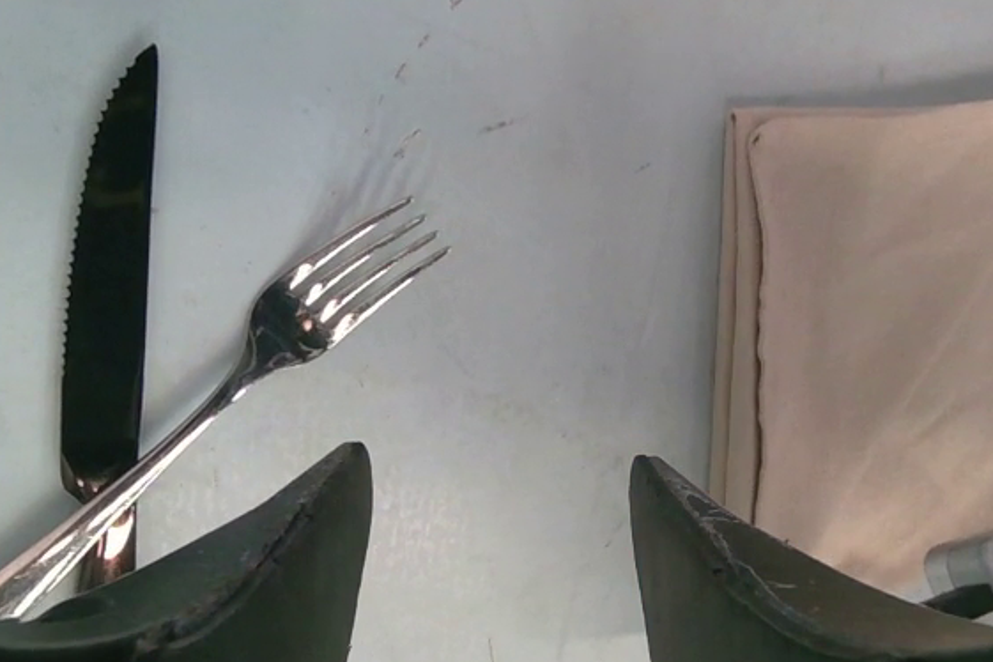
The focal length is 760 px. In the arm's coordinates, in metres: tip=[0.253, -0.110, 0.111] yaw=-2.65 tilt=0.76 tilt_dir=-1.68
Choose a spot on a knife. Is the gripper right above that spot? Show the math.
Knife: pixel (112, 230)
Going straight down, the gripper lands at: (342, 357)
Error right in the image ≈ -0.060 m
Error up in the image ≈ 0.042 m
Image right, in the arm's axes = (cos(yaw), sin(yaw)) = (cos(-2.65), sin(-2.65)) = (-0.882, -0.472)
Image up, in the arm's axes = (-sin(yaw), cos(yaw)) = (0.472, -0.882)
Move = error right * image right + error up * image up = -0.060 * (-0.882, -0.472) + 0.042 * (0.472, -0.882) = (0.073, -0.009) m
Goal = tip + move = (0.253, -0.110) + (0.073, -0.009) = (0.326, -0.119) m
Length of the move = sqrt(0.073^2 + (-0.009)^2) = 0.074 m
Lined up (within 0.02 m)? 0.074 >= 0.02, so no
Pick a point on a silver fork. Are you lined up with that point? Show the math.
Silver fork: pixel (321, 298)
Going straight down, the gripper lands at: (342, 357)
Error right in the image ≈ -0.006 m
Error up in the image ≈ 0.019 m
Image right, in the arm's axes = (cos(yaw), sin(yaw)) = (cos(-2.65), sin(-2.65)) = (-0.882, -0.472)
Image up, in the arm's axes = (-sin(yaw), cos(yaw)) = (0.472, -0.882)
Move = error right * image right + error up * image up = -0.006 * (-0.882, -0.472) + 0.019 * (0.472, -0.882) = (0.014, -0.014) m
Goal = tip + move = (0.253, -0.110) + (0.014, -0.014) = (0.267, -0.124) m
Length of the move = sqrt(0.014^2 + (-0.014)^2) = 0.01980 m
Lined up (within 0.02 m)? 0.01980 < 0.02, so yes
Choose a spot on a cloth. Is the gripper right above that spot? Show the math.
Cloth: pixel (910, 209)
Going straight down, the gripper lands at: (342, 357)
Error right in the image ≈ 0.266 m
Error up in the image ≈ 0.037 m
Image right, in the arm's axes = (cos(yaw), sin(yaw)) = (cos(-2.65), sin(-2.65)) = (-0.882, -0.472)
Image up, in the arm's axes = (-sin(yaw), cos(yaw)) = (0.472, -0.882)
Move = error right * image right + error up * image up = 0.266 * (-0.882, -0.472) + 0.037 * (0.472, -0.882) = (-0.217, -0.158) m
Goal = tip + move = (0.253, -0.110) + (-0.217, -0.158) = (0.036, -0.268) m
Length of the move = sqrt((-0.217)^2 + (-0.158)^2) = 0.268 m
Lined up (within 0.02 m)? 0.268 >= 0.02, so no
